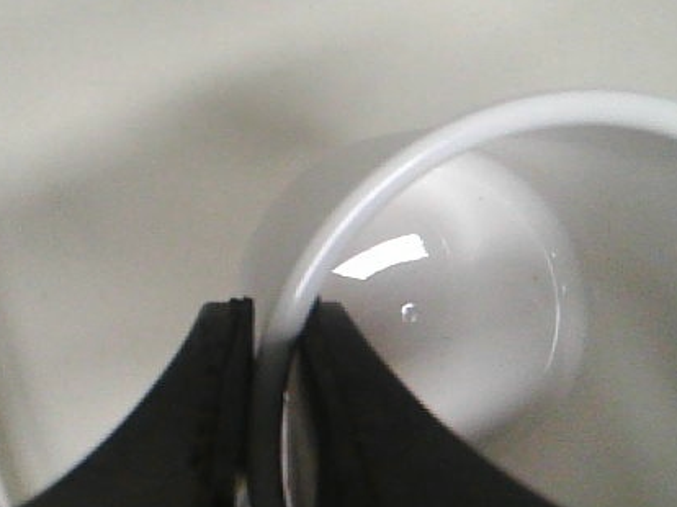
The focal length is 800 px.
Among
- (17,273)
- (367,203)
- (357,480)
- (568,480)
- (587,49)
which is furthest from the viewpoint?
(587,49)

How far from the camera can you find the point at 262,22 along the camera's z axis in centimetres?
26.1

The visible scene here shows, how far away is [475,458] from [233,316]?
4.1 cm

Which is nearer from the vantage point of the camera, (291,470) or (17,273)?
(291,470)

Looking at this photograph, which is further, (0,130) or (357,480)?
(0,130)

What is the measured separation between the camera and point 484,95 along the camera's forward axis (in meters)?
0.282

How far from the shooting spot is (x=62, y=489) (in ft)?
0.220

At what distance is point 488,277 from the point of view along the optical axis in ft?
0.637

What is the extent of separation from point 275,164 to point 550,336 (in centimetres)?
10.6

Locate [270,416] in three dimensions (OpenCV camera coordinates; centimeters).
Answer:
(-0.9, 2.1, 10.5)

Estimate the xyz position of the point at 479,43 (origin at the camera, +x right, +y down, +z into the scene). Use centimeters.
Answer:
(5.0, -7.4, 28.3)

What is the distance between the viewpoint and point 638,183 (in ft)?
0.485

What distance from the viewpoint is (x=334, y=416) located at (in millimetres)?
83

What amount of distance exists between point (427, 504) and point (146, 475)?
0.023 m

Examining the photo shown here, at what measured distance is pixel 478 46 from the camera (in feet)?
0.927

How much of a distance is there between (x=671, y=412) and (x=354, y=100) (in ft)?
0.471

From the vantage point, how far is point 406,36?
0.903 feet

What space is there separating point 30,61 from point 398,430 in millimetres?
204

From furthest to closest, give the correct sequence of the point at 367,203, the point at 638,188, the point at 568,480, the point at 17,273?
1. the point at 17,273
2. the point at 568,480
3. the point at 638,188
4. the point at 367,203

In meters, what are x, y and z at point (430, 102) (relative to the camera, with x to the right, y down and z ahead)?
(0.032, -0.052, 0.276)

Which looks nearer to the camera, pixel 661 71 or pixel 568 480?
pixel 568 480

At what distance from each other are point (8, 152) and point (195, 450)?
19.1 cm

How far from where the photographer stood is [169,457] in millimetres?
73
